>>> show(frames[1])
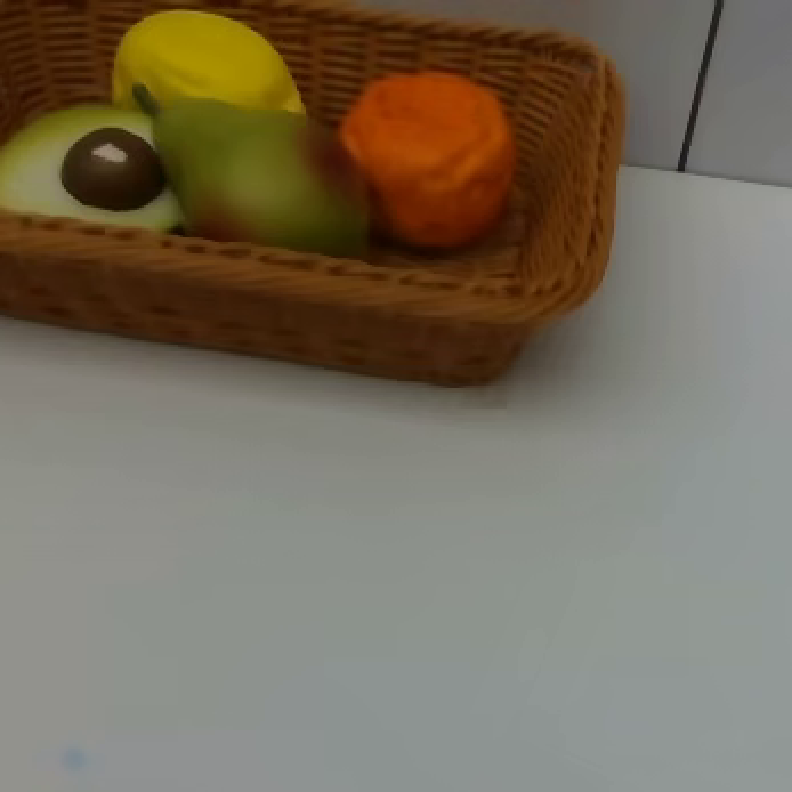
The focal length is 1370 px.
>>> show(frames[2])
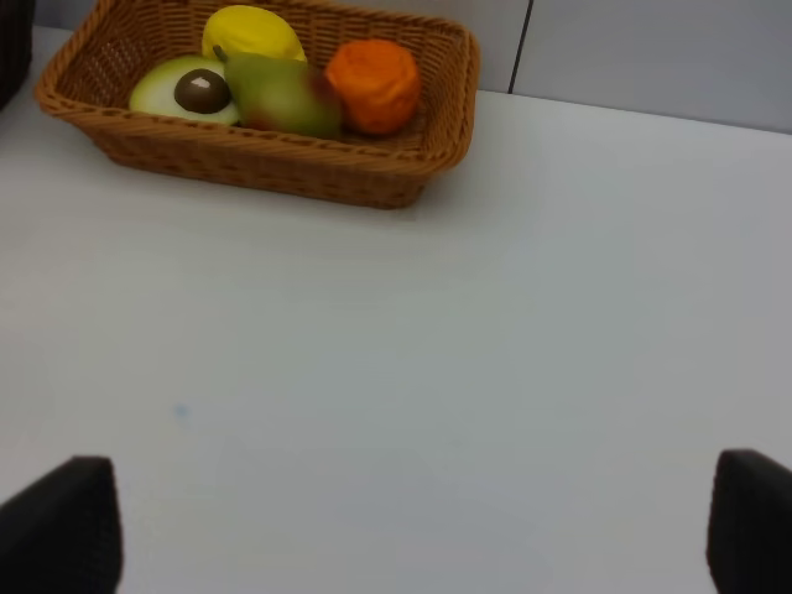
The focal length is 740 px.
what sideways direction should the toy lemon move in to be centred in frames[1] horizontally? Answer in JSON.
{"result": "right"}
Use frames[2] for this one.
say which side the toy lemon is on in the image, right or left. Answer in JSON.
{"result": "left"}
